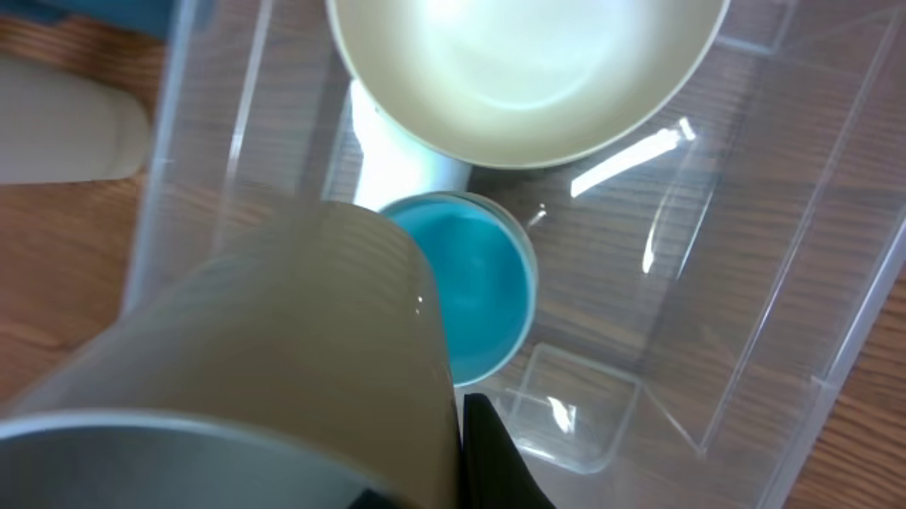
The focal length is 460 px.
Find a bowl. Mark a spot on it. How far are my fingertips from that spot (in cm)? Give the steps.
Where the fingertips would meet: at (448, 421), depth ≈ 9.5 cm
Bowl: at (517, 79), depth ≈ 25.6 cm
Ahead = object depth - fingertip depth = 25.6 - 9.5 = 16.1 cm
Right of the fingertips ≈ 3.8 cm
Down from the fingertips ≈ -13.1 cm
Total distance = √(ahead² + right² + down²) = √(16.1² + 3.8² + (-13.1)²) = 21.1 cm
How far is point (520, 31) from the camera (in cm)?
24.7
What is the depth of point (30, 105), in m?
0.262
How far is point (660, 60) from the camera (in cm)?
20.7
